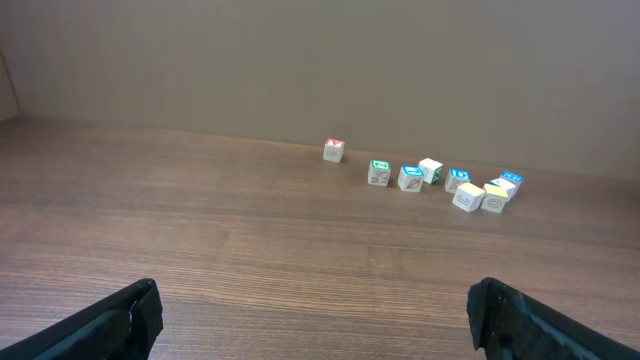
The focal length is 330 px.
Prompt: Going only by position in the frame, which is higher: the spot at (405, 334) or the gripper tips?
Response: The gripper tips are higher in the frame.

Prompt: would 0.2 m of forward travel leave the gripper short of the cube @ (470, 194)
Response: yep

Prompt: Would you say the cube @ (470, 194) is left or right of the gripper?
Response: The lateral correction needed for the cube @ (470, 194) is to the right.

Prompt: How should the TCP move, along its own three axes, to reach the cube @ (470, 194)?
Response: In the tool frame, the offset from the fingertips to the cube @ (470, 194) is 0.218 m to the right, 0.154 m down and 0.346 m forward.

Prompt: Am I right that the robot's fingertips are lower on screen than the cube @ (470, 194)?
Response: Yep.

